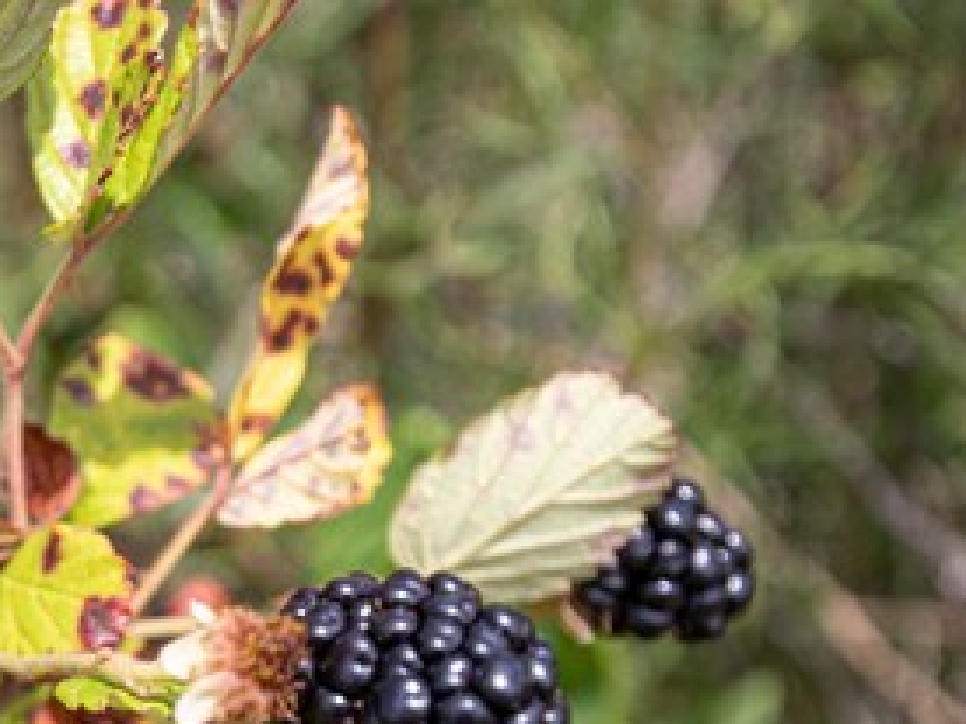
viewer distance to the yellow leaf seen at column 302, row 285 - 26.5 cm
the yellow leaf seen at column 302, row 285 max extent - 3.1 cm
